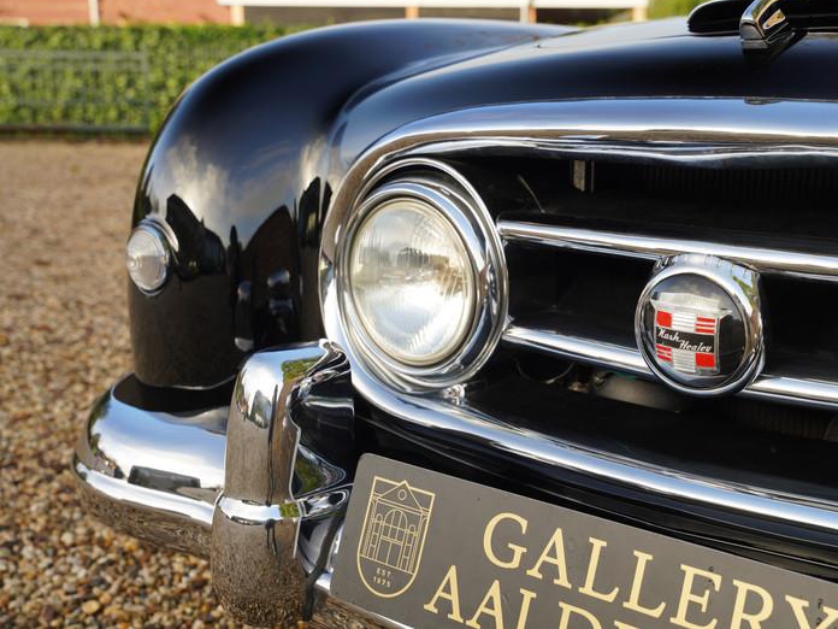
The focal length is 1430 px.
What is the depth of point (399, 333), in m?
1.38
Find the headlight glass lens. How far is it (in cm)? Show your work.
Location: (412, 282)
Endpoints: (393, 200), (430, 364)
Size in the image = sqrt((430 - 393)**2 + (364 - 200)**2) = 168 px
True size ~ 16.1 cm
Depth = focal length * true size / size in the image = 1430 * 16.1 / 168 = 137.0 cm
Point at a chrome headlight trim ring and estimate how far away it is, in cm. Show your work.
Location: (478, 257)
Endpoints: (418, 158), (440, 387)
Size in the image = sqrt((440 - 418)**2 + (387 - 158)**2) = 230 px
True size ~ 21.7 cm
Depth = focal length * true size / size in the image = 1430 * 21.7 / 230 = 134.9 cm
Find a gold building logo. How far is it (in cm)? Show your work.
Location: (393, 536)
Endpoints: (382, 597), (403, 481)
Size in the image = sqrt((403 - 382)**2 + (597 - 481)**2) = 118 px
True size ~ 10.7 cm
Depth = focal length * true size / size in the image = 1430 * 10.7 / 118 = 129.7 cm
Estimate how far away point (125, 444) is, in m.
1.51
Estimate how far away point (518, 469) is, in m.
1.30
